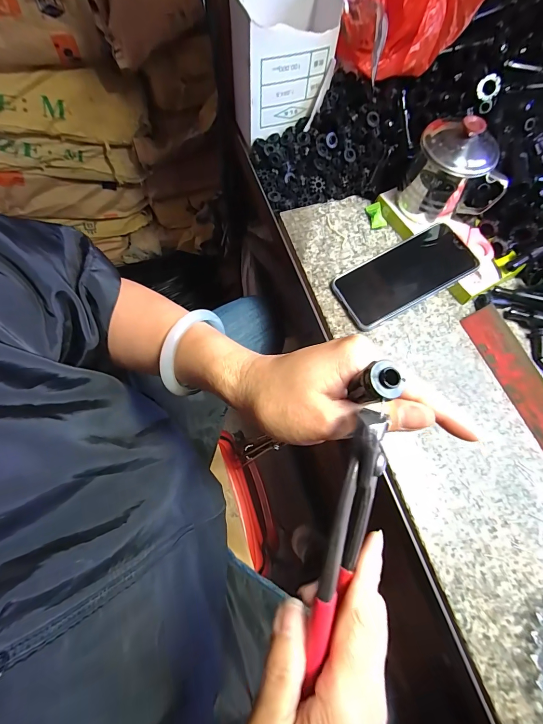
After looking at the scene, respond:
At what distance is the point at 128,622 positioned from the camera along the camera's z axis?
8.69 inches

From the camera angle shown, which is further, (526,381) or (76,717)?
(526,381)

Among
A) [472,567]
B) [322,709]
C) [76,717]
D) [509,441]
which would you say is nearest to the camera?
[322,709]

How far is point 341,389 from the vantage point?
0.565ft

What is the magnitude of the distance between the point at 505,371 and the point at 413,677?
929 millimetres

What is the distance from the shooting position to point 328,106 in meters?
0.447

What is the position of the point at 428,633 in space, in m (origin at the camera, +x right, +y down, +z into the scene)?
(0.421, 0.727, 0.877)

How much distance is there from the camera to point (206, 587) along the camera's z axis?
0.346m

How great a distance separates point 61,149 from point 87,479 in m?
1.043

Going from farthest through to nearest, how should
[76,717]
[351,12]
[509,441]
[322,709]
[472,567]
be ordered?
[351,12], [509,441], [472,567], [76,717], [322,709]

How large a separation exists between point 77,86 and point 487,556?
1.165m

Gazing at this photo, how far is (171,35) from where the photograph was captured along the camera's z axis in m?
0.714

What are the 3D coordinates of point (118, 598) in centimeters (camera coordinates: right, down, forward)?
(-10.1, 15.7, 21.7)

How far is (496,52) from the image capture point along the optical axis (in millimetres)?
410

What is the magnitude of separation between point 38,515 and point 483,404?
39.4 centimetres

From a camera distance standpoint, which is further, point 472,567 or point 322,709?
point 472,567

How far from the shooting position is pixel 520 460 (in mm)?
330

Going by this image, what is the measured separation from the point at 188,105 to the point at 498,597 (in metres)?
1.176

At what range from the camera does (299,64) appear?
41.2 centimetres

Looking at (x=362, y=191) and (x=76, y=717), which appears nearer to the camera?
(x=76, y=717)

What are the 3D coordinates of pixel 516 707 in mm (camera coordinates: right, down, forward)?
(194, 273, 259)

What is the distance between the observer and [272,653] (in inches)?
6.39

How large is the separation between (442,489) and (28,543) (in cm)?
32.7
